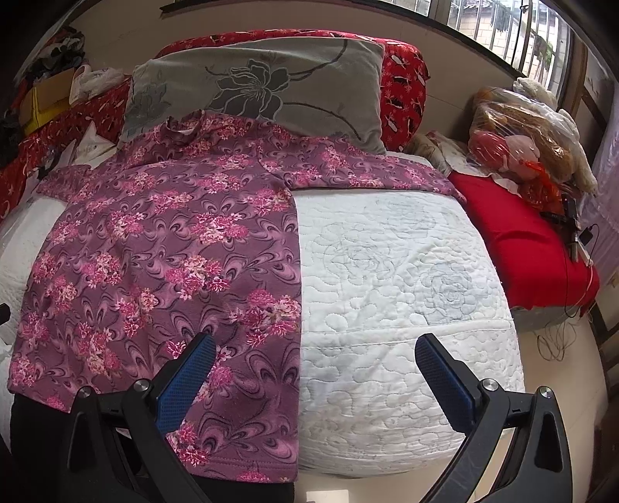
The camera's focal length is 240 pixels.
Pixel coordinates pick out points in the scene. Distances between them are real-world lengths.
### need distance the spot at (x=166, y=180) to the spot at (x=317, y=153)
Best guess: 275 millimetres.

### Check if the spot at (x=166, y=180) is closer to camera than the spot at (x=317, y=153). Return a boolean.
True

### Tell me whether the spot at (x=449, y=91) is closer to the camera than the spot at (x=486, y=205). Return a boolean.
False

### Need the closer of the spot at (x=498, y=356) and the spot at (x=148, y=121) to the camera.
It's the spot at (x=498, y=356).

### Say the depth of the spot at (x=252, y=303).
It's roughly 226 millimetres from the lens.

